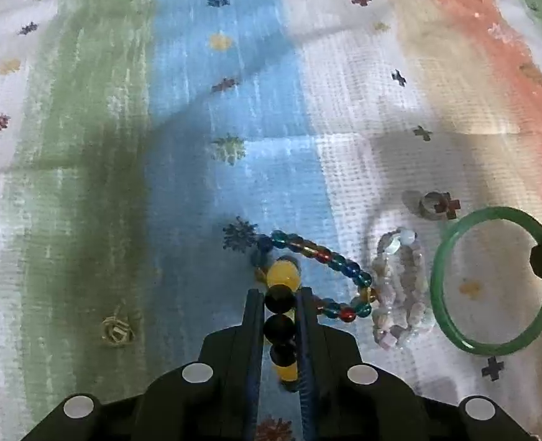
Q: What's the camera depth reading for pixel (5, 176)? Tell me briefly.
A: The range from the camera to pixel (5, 176) is 22.3 cm.
Q: Answer this for the image: pixel (6, 400) closer to the camera than pixel (0, 147)?
A: Yes.
Q: How much distance separates the camera from pixel (277, 76)? Tell me briefly.
A: From where the picture was taken, pixel (277, 76) is about 27.4 cm away.
Q: Give me the range from the camera to pixel (140, 148). Tell me briefly.
A: Seen from the camera, pixel (140, 148) lies at a depth of 24.5 cm.
Q: how far away is pixel (334, 237) from the camera in this shot
Tell me briefly.
A: The distance between the lens and pixel (334, 237) is 23.2 cm.
Q: How far is pixel (245, 272) from me, looking through this camera? Tell me briefly.
A: From the viewpoint of this photo, pixel (245, 272) is 22.1 cm away.
